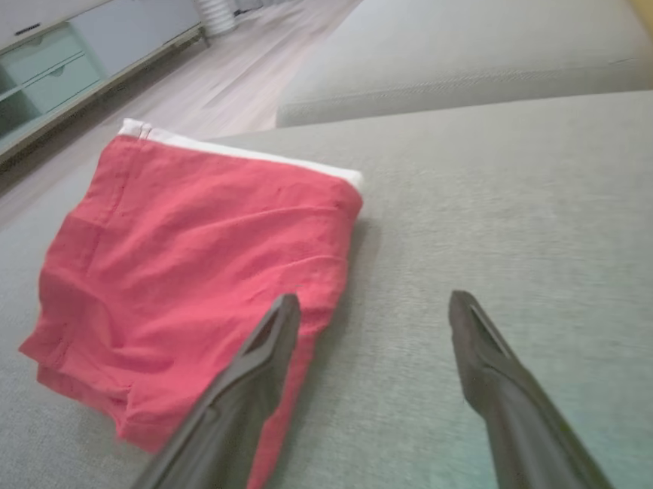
Point (297, 271) to point (226, 396), how far?
[A] 9.5 inches [B] 4.2 inches [C] 6.3 inches
[B]
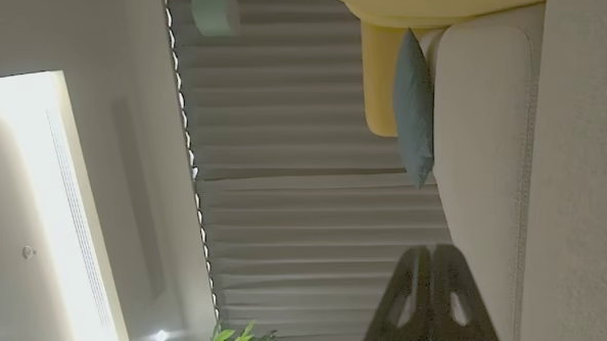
Point (479, 71) to point (35, 83), how far?
[A] 446.2 inches [B] 904.2 inches [C] 108.7 inches [D] 220.2 inches
[C]
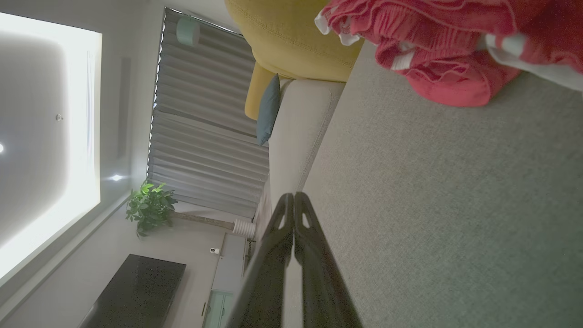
Point (261, 150) to point (93, 283), how far?
[A] 112.3 inches [B] 163.8 inches
[A]
